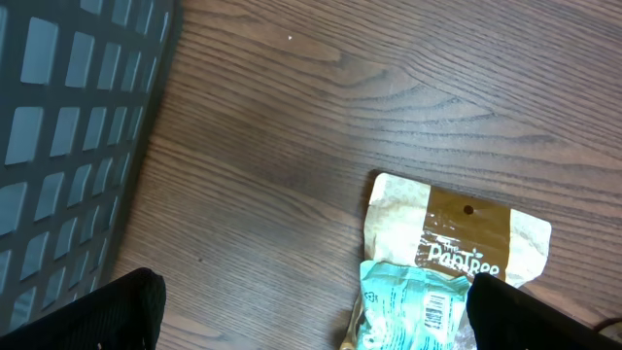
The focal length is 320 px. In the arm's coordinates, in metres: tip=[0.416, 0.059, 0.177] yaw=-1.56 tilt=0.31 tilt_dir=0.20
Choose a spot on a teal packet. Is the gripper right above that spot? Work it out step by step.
Teal packet: pixel (413, 300)
Going straight down, the gripper lands at: (323, 182)
Error right in the picture ≈ 0.070 m
Error up in the picture ≈ -0.081 m
Picture right, in the arm's axes = (cos(yaw), sin(yaw)) = (cos(-1.56), sin(-1.56)) = (0.011, -1.000)
Picture up, in the arm's axes = (-sin(yaw), cos(yaw)) = (1.000, 0.011)
Move = error right * picture right + error up * picture up = 0.070 * (0.011, -1.000) + (-0.081) * (1.000, 0.011) = (-0.080, -0.071) m
New position = tip + move = (0.416, 0.059) + (-0.080, -0.071) = (0.336, -0.012) m
Distance to move = sqrt((-0.080)^2 + (-0.071)^2) = 0.107 m
Lined up (within 0.02 m)? 0.107 >= 0.02, so no
